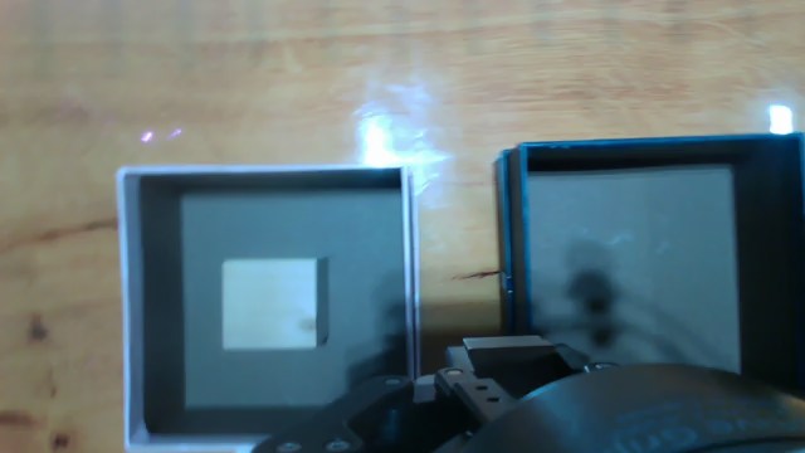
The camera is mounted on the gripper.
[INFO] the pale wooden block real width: 2.0 in
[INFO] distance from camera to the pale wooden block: 12.1 in
